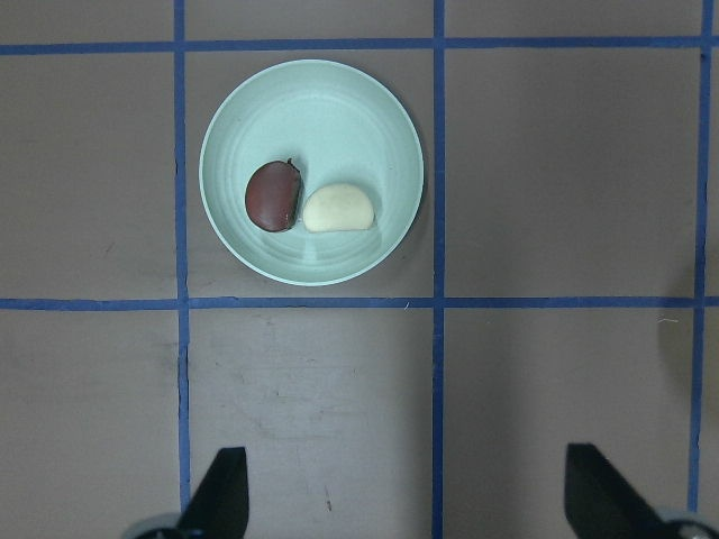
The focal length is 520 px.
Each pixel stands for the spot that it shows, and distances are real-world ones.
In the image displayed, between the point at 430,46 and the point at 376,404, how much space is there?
340 millimetres

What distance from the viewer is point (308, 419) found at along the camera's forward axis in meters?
0.497

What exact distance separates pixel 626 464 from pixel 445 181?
1.044 ft

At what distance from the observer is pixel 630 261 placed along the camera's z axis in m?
0.484

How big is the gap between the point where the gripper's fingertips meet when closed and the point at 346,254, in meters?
0.331

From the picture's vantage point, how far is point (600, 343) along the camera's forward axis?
1.600 feet

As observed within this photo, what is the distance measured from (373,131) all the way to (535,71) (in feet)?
0.524

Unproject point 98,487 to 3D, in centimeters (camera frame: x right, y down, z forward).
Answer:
(-25.9, 21.4, 50.4)

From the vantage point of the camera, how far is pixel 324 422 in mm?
496

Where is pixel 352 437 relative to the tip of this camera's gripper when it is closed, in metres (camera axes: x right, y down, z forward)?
(-0.024, 0.103, 0.336)

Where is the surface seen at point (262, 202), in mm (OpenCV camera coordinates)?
(-87, -56, 443)

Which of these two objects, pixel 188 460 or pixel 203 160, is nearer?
pixel 203 160

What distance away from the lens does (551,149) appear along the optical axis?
1.582ft

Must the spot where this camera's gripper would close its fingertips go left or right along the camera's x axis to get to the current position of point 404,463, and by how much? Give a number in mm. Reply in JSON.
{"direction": "right", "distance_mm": 27}

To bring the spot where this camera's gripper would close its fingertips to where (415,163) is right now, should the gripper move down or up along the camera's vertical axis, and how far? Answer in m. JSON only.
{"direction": "up", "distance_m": 0.153}

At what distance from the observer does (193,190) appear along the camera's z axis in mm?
490

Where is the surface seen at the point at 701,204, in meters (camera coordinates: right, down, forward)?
(0.313, -0.059, 0.481)

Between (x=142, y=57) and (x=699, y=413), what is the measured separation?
62.2 centimetres

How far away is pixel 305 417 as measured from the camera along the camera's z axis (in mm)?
497

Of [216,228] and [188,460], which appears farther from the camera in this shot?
[188,460]

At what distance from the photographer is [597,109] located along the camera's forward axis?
48.0 centimetres

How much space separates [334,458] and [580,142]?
37.7 cm

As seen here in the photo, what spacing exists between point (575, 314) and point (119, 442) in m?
0.453

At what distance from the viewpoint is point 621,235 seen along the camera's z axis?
484mm

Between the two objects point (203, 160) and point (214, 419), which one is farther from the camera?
point (214, 419)
